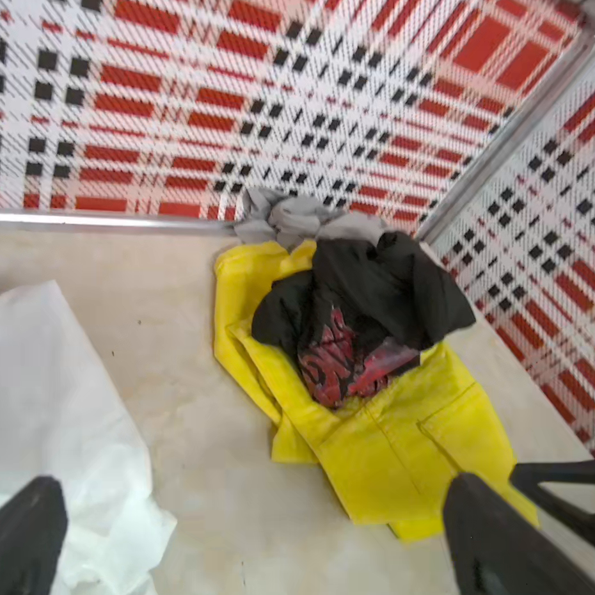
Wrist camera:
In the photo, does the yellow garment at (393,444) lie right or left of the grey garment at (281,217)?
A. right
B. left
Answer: A.
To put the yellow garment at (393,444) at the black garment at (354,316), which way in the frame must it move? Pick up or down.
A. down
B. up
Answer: B.
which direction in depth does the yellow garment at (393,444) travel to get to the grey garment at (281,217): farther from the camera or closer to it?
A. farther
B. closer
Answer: A.
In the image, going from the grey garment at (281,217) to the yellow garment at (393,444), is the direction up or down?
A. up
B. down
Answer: B.
